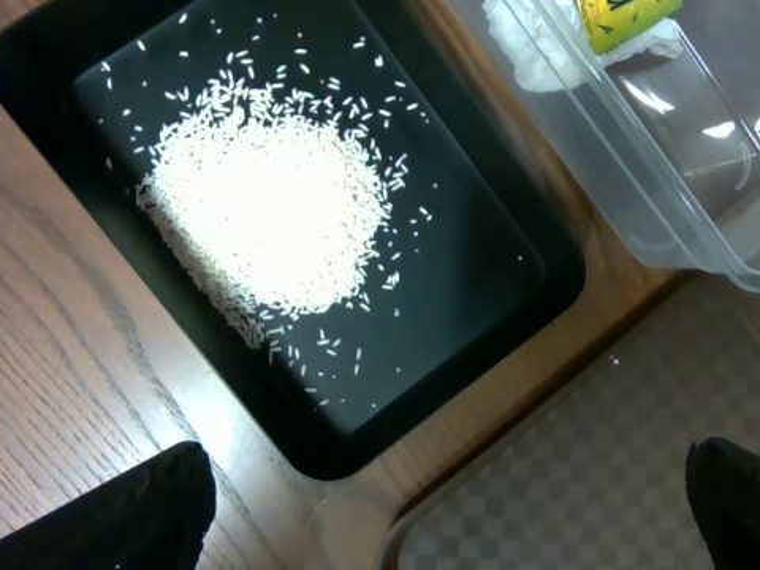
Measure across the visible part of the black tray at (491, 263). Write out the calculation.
Physical size ≈ 20.4 cm
Edges: (146, 281), (433, 50)
Size in the image = √((433 − 146)² + (281 − 50)²) = 368 px
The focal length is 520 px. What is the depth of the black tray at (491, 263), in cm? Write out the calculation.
Distance = focal length × physical size / size in the image = 520 × 20.4 / 368 = 28.8 cm
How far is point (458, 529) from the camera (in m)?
0.30
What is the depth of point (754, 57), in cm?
29.5
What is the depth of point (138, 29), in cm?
27.9
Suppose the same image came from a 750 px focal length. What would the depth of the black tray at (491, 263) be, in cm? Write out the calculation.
Distance = focal length × physical size / size in the image = 750 × 20.4 / 368 = 41.6 cm
